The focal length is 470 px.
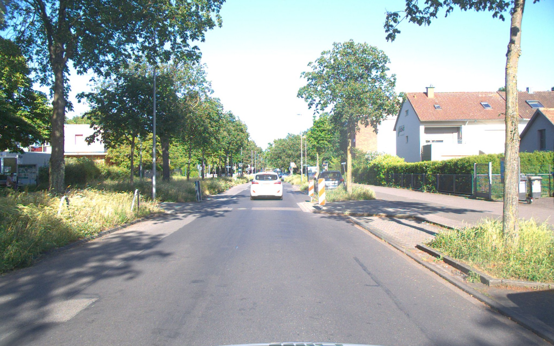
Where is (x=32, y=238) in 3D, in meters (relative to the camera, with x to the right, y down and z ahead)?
(-4.30, 1.12, 8.04)

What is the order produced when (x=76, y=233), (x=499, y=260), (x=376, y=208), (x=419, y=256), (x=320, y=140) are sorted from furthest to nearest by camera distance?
(x=320, y=140) > (x=376, y=208) > (x=76, y=233) > (x=419, y=256) > (x=499, y=260)

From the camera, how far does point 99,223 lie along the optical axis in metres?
11.0

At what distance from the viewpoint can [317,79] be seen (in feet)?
84.1

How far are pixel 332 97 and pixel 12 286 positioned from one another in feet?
61.7

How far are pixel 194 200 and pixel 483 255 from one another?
61.8 feet

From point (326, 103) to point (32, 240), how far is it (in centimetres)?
1763

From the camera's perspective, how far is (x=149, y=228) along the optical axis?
12.9m

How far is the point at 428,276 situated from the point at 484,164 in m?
17.1

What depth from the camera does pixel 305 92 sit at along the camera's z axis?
25104mm

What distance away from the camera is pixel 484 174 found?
2256 centimetres

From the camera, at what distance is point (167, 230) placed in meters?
12.5

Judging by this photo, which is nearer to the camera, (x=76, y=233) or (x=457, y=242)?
(x=457, y=242)

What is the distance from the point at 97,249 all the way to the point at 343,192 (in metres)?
16.5

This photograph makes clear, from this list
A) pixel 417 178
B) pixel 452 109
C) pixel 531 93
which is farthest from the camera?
pixel 531 93

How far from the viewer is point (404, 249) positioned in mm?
9529

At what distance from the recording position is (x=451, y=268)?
752cm

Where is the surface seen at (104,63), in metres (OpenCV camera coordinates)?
(-7.94, -4.60, 20.95)

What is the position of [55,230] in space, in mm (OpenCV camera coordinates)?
(-4614, 1172, 9519)

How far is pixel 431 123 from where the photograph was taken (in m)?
45.0

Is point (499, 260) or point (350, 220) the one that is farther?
point (350, 220)

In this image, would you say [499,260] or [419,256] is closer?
[499,260]

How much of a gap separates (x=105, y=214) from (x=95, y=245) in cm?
405
